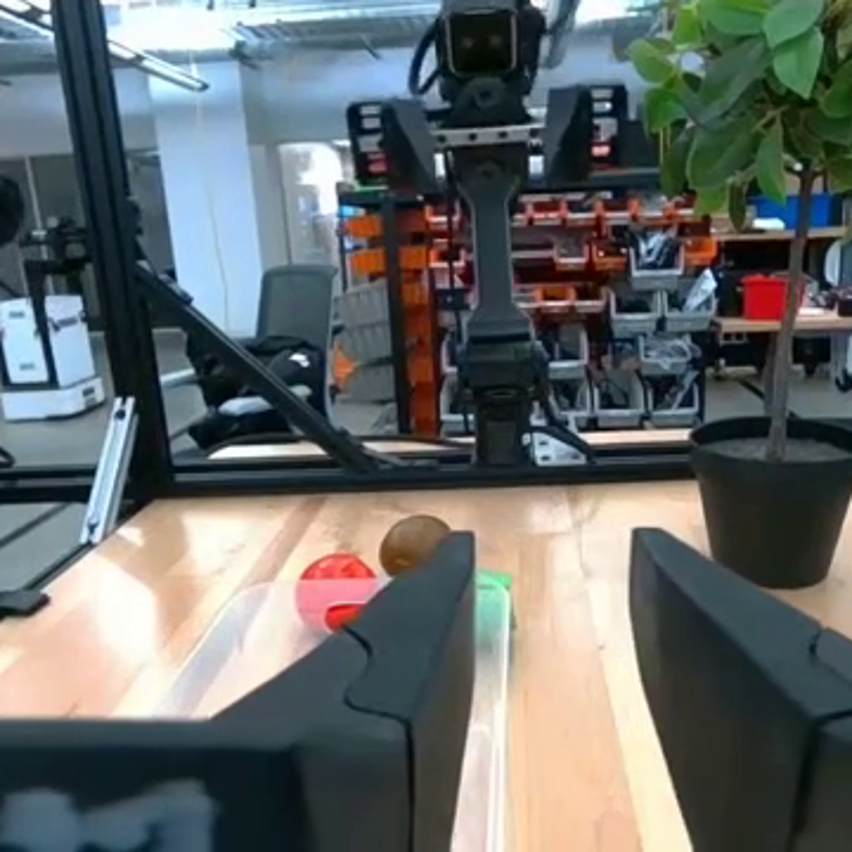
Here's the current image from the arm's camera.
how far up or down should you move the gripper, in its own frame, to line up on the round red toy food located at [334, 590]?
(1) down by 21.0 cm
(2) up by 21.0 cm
1
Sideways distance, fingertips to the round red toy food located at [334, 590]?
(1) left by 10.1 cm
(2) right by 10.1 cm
1
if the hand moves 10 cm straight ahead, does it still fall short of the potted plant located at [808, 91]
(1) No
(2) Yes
2
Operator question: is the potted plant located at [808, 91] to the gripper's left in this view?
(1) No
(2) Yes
1
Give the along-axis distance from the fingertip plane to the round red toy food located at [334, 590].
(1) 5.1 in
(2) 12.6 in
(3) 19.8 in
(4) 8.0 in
2
